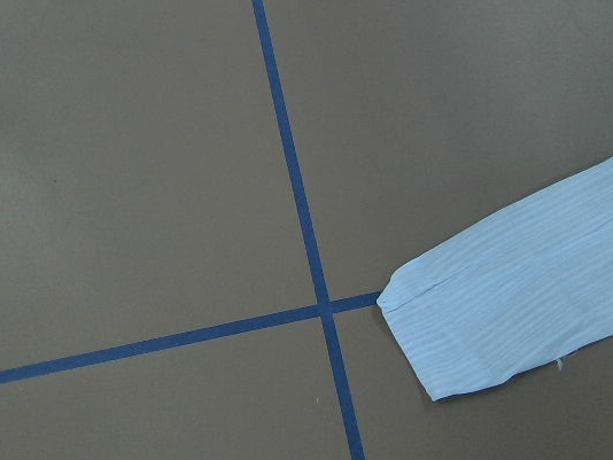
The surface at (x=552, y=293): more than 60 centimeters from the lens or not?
No.

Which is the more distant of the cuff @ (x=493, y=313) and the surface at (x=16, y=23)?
The surface at (x=16, y=23).

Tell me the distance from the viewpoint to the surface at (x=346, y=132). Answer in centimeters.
Around 46.9 centimeters.

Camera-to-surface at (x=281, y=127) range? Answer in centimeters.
Around 47.2 centimeters.

